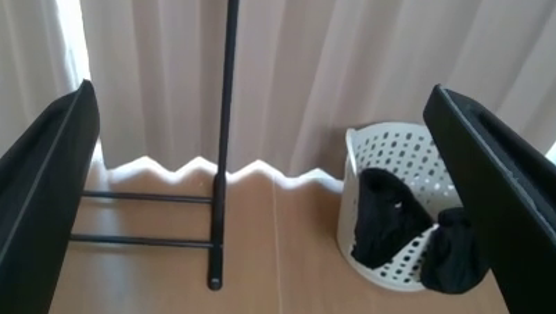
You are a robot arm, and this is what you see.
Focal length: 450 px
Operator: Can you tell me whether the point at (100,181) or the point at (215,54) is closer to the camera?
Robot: the point at (215,54)
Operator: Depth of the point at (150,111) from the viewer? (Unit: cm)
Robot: approximately 133 centimetres
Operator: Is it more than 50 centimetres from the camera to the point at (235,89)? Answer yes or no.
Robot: yes
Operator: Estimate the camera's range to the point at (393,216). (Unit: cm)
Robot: approximately 105 centimetres
